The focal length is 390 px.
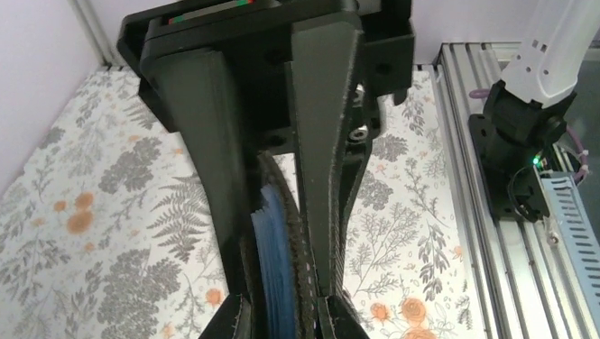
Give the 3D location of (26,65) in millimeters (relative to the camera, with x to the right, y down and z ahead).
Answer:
(-479, -183, 655)

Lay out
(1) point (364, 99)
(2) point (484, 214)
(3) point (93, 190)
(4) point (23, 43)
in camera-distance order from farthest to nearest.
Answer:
(4) point (23, 43)
(3) point (93, 190)
(2) point (484, 214)
(1) point (364, 99)

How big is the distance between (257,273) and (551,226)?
1.789 ft

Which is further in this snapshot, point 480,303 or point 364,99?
point 480,303

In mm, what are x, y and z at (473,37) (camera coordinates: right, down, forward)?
(337, -258, 783)

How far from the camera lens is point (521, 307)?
1.504 ft

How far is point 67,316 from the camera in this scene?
47.3 centimetres

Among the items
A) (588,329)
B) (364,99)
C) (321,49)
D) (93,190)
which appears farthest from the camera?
(93,190)

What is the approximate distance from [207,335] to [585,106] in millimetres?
770

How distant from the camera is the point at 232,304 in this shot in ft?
0.264

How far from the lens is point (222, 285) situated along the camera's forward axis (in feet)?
1.617

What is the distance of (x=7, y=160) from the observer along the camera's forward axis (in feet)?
2.041

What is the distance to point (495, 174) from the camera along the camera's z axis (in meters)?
0.568

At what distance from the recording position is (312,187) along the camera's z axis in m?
0.103

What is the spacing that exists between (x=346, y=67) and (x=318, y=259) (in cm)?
5.4

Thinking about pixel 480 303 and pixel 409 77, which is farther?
pixel 480 303

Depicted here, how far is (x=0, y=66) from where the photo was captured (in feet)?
1.971

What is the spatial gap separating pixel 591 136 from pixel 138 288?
0.697m

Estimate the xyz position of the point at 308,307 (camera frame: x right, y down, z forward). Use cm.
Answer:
(0.2, 2.9, 8.1)

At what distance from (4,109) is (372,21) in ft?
2.304

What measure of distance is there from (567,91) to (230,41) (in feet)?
1.487

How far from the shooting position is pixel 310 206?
102mm

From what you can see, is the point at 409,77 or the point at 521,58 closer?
the point at 409,77
